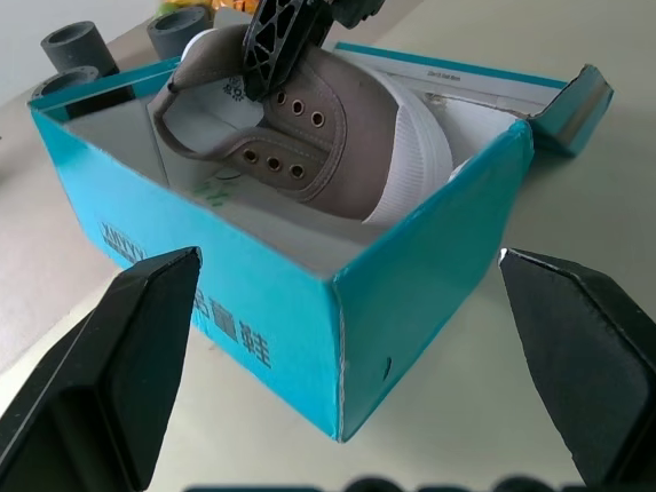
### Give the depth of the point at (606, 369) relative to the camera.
The depth is 69 mm.

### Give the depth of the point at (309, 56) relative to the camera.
The depth is 208 mm.

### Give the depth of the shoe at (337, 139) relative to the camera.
The depth is 211 mm.

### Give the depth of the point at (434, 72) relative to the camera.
The depth is 317 mm.

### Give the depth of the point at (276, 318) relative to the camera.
The depth is 150 mm.

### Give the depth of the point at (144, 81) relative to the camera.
The depth is 241 mm.

